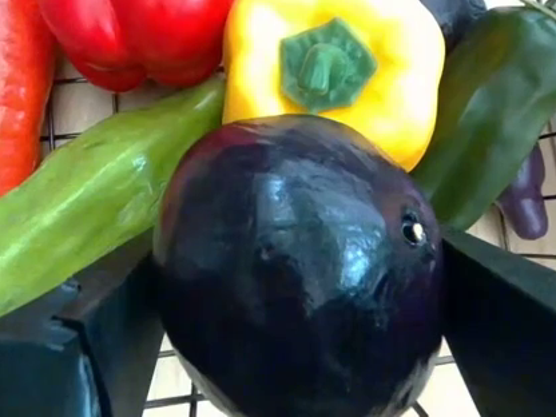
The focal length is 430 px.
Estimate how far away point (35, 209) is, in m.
0.134
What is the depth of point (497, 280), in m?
0.076
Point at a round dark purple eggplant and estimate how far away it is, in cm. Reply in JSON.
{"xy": [300, 270], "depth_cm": 7.0}
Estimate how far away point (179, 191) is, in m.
0.083
